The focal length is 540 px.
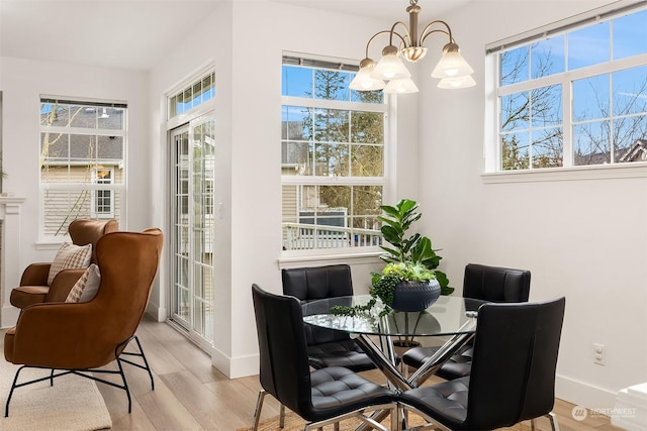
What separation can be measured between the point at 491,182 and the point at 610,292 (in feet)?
3.74

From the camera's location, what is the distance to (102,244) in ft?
10.2

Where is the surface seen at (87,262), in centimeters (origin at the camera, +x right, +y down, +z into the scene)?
(-198, 40, 450)

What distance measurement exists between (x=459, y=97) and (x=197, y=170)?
2.39 meters

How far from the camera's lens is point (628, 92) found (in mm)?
3184

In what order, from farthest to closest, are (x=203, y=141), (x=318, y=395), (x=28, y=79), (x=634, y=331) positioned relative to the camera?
(x=28, y=79)
(x=203, y=141)
(x=634, y=331)
(x=318, y=395)

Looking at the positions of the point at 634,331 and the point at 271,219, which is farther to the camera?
the point at 271,219

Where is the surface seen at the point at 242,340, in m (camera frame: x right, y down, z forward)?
(-0.60, 0.92, 3.95)

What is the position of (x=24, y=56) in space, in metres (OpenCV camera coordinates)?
(-3.13, -1.68, 5.62)

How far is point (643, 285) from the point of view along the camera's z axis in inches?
119

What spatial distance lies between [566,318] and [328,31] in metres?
2.76

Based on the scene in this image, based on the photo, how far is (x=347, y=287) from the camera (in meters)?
3.35

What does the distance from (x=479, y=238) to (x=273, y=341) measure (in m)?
2.34

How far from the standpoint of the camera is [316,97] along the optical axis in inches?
171

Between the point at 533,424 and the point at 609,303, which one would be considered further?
the point at 609,303

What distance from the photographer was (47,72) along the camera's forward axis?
5.83m

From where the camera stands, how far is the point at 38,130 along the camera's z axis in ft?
19.1

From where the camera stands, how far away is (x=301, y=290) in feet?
10.3

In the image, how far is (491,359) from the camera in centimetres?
196

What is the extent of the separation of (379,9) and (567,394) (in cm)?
312

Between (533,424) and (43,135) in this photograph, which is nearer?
(533,424)

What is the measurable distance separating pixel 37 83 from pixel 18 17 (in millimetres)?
1453

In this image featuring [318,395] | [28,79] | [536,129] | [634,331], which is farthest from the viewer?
[28,79]
